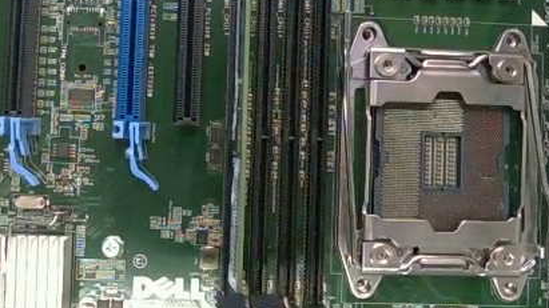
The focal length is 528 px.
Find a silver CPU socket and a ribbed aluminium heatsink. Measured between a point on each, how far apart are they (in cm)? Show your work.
Silver CPU socket: at (449, 157), depth: about 19.8 cm
Ribbed aluminium heatsink: at (4, 294), depth: about 18.5 cm
Difference in the image plane: about 17.0 cm
Depth difference = 19.8 - 18.5 = 1.3 cm
Total distance = sqrt(difference in the image plane^2 + depth difference^2) = sqrt(17.0^2 + 1.3^2) = 17.0 cm
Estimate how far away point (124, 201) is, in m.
0.196
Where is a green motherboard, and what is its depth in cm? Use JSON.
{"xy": [92, 191], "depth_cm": 19.6}
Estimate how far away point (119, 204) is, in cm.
19.6
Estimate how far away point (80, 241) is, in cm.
19.5
